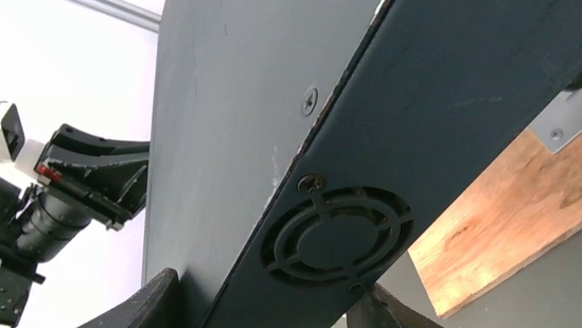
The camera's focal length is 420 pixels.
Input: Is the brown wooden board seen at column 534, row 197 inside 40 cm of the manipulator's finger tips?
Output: Yep
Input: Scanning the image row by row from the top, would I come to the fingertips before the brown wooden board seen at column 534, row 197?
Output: Nope
